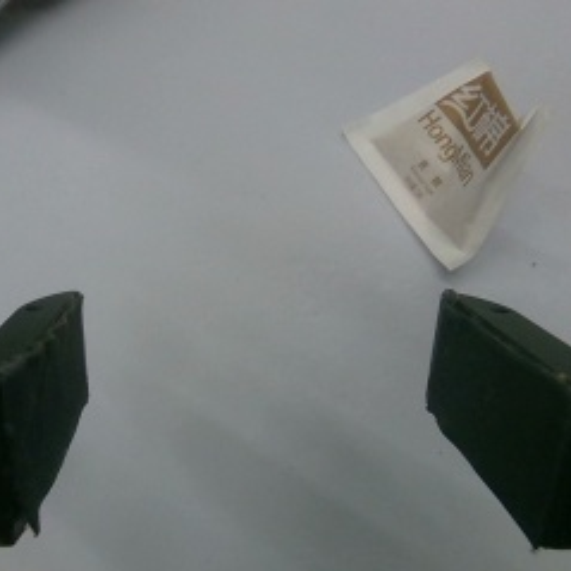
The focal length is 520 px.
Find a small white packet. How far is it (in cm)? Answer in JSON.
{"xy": [440, 146], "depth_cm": 16.4}
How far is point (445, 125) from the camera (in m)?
0.164
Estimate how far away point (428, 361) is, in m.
0.137
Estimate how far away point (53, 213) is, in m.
0.169
